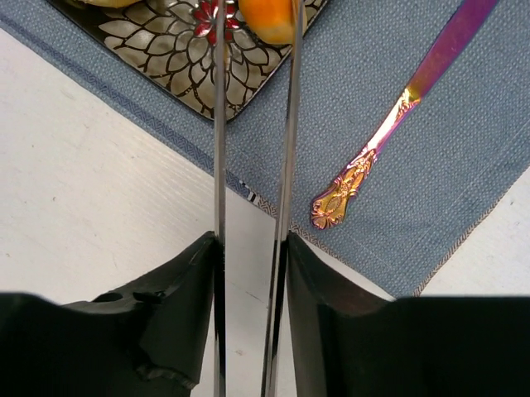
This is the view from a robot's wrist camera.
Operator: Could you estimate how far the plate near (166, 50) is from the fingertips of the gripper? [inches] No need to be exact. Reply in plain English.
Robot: Straight-line range from the fingertips to the plate near (166, 50): 5 in.
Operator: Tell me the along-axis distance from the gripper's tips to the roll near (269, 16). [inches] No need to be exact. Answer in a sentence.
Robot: Ignoring sideways offset, the roll near (269, 16) is ahead of the fingertips along the gripper's pointing direction by 4 in.
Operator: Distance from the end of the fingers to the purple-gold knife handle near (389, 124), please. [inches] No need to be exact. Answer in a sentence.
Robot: Distance from the claw tips to the purple-gold knife handle near (389, 124) is estimated at 5 in.
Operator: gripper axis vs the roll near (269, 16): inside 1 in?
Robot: No
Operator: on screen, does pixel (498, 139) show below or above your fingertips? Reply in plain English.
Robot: In the image, pixel (498, 139) is above the fingertips.
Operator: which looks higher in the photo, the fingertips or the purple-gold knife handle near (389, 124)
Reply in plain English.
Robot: The purple-gold knife handle near (389, 124) is higher in the photo.
